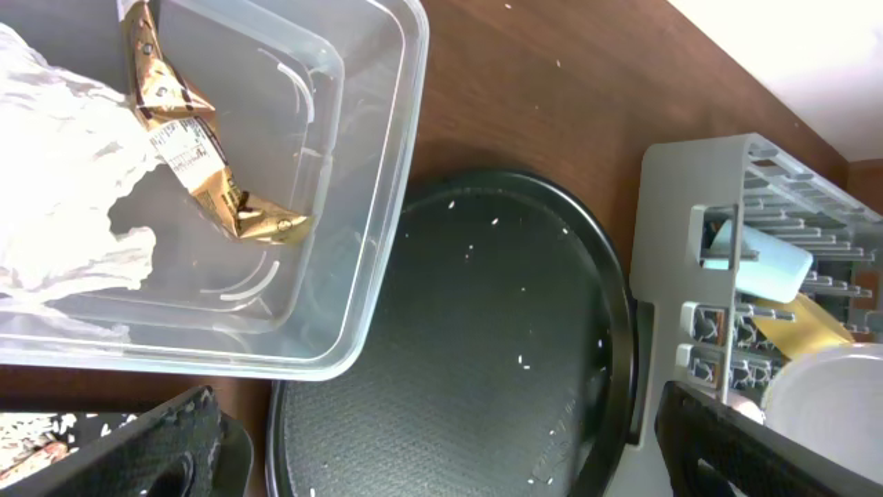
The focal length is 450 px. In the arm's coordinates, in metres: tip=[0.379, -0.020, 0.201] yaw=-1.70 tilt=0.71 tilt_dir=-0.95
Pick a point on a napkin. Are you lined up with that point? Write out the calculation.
Napkin: at (57, 180)
Going straight down, the gripper lands at: (257, 305)
Offset right in the image ≈ -0.090 m
Offset up in the image ≈ 0.063 m
Image right, in the arm's axes = (cos(yaw), sin(yaw)) = (cos(-1.70), sin(-1.70)) = (-0.129, -0.992)
Image up, in the arm's axes = (-sin(yaw), cos(yaw)) = (0.992, -0.129)
Move = offset right · image right + offset up · image up = -0.090 · (-0.129, -0.992) + 0.063 · (0.992, -0.129) = (0.074, 0.081) m
Target = tip + move = (0.379, -0.020) + (0.074, 0.081) = (0.453, 0.061) m
Distance to move = √(0.074² + 0.081²) = 0.110 m
Lined up (within 0.02 m)? 0.110 ≥ 0.02, so no
